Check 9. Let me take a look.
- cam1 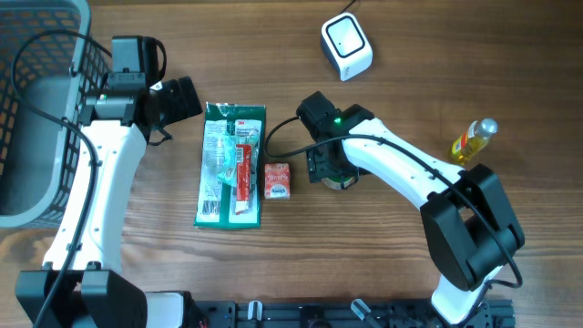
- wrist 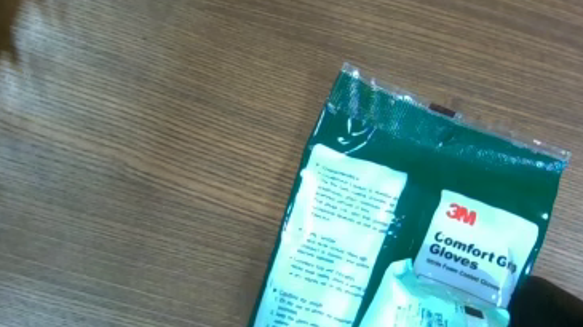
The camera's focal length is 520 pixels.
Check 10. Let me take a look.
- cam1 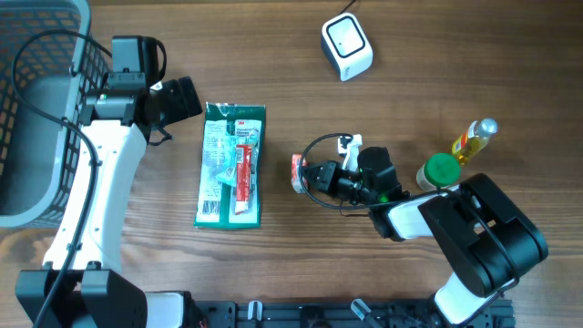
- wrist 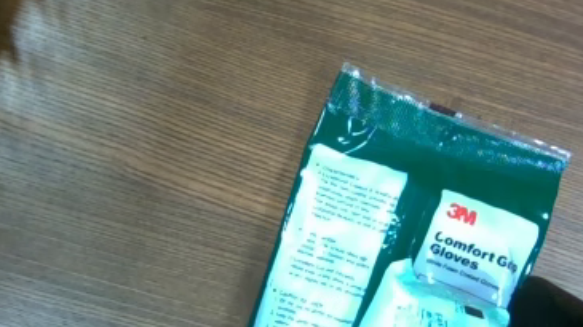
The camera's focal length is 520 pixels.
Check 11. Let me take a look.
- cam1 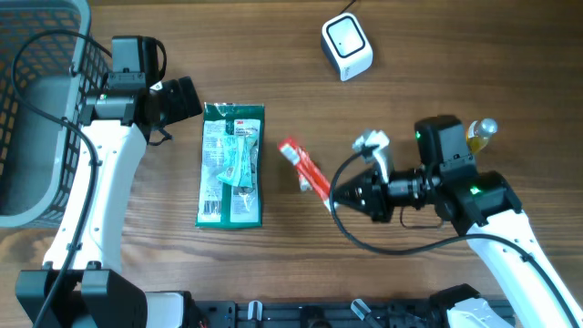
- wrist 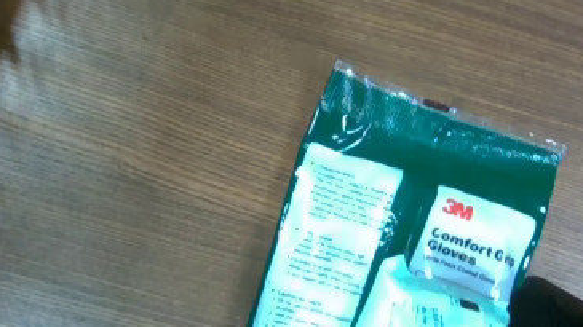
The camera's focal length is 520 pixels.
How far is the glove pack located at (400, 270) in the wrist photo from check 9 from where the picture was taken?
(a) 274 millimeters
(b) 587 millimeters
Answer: a
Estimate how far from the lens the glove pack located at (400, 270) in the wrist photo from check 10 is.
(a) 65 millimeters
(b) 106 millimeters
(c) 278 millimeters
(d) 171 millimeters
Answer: c
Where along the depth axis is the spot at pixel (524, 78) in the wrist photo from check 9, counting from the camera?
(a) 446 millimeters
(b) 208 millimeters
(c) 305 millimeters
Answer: c
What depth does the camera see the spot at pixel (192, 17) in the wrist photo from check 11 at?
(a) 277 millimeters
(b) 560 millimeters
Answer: a
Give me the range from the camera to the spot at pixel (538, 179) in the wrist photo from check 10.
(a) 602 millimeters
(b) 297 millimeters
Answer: b
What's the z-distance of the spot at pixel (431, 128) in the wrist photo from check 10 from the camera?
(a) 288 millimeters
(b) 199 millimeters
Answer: a
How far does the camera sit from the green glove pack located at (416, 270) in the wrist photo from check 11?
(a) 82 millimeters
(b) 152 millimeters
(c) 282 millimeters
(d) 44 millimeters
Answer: c
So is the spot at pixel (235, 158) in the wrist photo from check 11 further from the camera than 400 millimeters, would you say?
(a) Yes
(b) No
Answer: b
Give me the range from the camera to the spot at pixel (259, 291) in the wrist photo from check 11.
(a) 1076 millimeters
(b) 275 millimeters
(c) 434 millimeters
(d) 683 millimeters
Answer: b
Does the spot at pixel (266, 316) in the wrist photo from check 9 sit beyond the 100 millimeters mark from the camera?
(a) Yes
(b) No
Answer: a
